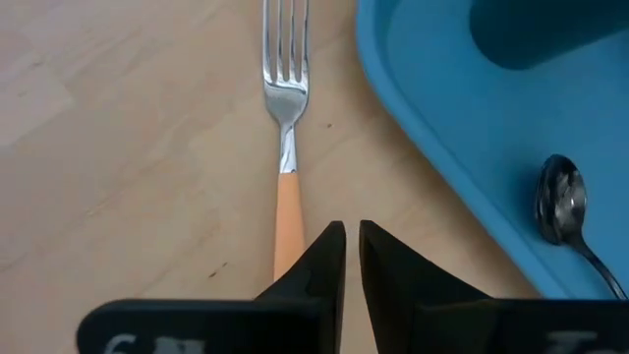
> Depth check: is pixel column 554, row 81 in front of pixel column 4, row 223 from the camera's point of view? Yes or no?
no
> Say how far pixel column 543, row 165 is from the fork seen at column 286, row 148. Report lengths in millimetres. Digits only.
148
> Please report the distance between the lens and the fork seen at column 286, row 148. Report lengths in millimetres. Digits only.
165
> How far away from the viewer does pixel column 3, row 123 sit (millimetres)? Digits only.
142
